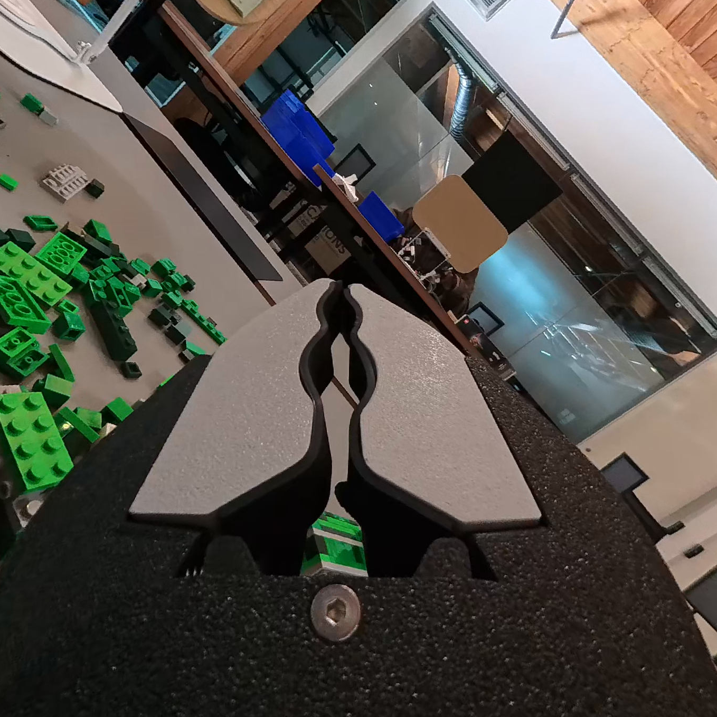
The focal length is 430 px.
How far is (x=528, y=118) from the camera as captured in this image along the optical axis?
3485 millimetres

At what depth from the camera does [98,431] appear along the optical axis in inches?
6.48

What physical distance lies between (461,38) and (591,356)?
291.3 cm

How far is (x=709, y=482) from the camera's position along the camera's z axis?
3798 millimetres

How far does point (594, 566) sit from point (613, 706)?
0.02 m

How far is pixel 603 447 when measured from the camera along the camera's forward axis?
3.88 metres

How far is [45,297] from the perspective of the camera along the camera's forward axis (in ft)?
0.61

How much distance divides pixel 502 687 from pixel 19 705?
49 mm

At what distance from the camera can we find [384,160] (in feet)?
12.22

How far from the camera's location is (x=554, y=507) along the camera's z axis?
0.07 metres

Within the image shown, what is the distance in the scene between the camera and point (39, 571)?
58 mm

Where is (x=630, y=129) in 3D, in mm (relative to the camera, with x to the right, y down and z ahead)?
(2157, -1847, 3324)

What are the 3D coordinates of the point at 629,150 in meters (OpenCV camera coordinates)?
(2.159, -1.692, 3.357)

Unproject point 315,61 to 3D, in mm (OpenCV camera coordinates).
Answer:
(-398, -2756, 3652)

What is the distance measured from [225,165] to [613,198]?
3.09 m

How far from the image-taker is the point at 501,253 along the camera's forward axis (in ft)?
12.17
